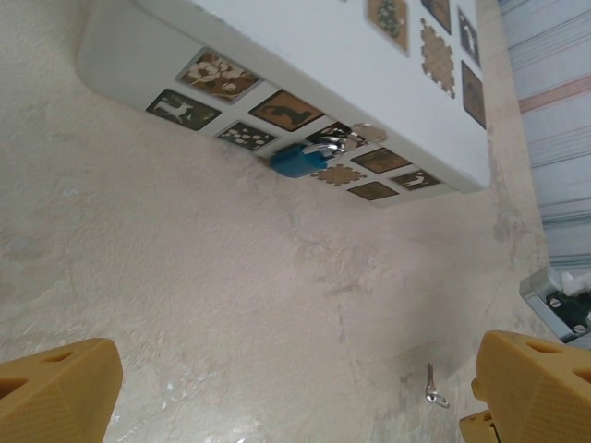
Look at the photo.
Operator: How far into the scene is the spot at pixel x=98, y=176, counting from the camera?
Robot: 16.1 cm
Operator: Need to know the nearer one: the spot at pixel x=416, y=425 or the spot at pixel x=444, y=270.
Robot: the spot at pixel x=416, y=425
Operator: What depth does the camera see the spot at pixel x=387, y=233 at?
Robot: 30.0 cm
